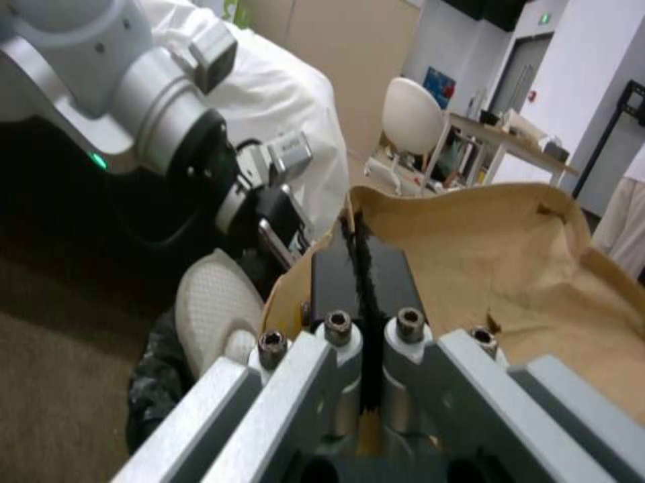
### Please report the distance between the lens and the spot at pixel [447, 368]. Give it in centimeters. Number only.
7.1

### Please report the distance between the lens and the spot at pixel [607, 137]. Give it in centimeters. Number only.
320.4

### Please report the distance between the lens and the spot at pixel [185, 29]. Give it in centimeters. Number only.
56.2

